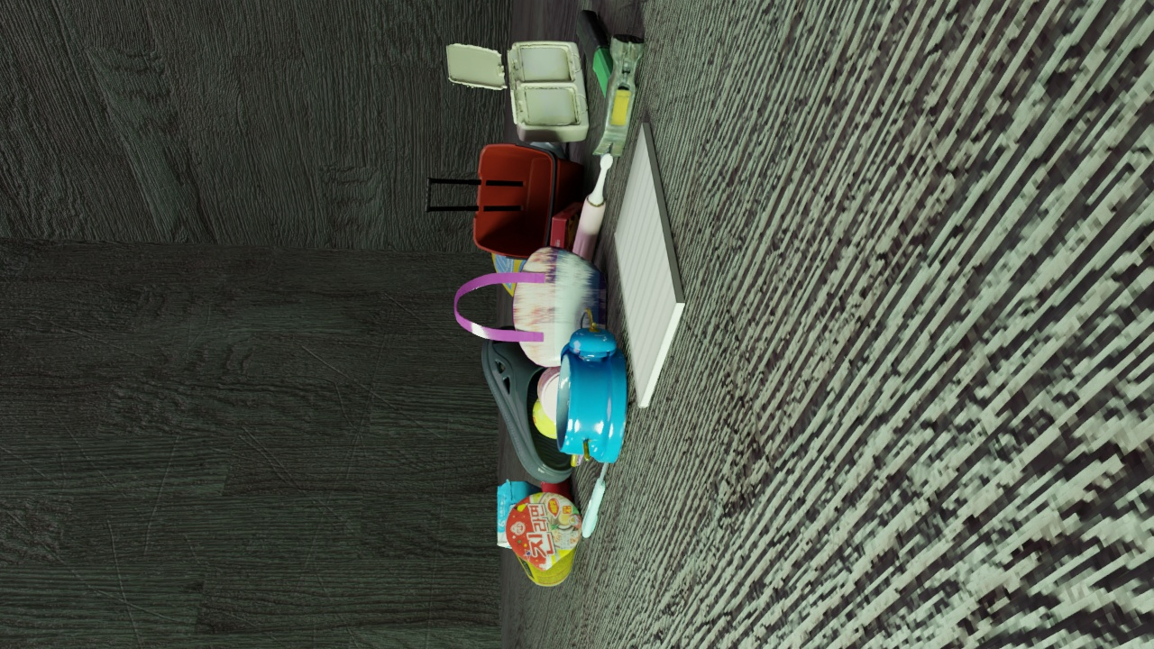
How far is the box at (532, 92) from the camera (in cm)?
107.5
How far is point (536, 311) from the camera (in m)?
0.914
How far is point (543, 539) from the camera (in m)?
1.068
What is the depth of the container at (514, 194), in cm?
107.1
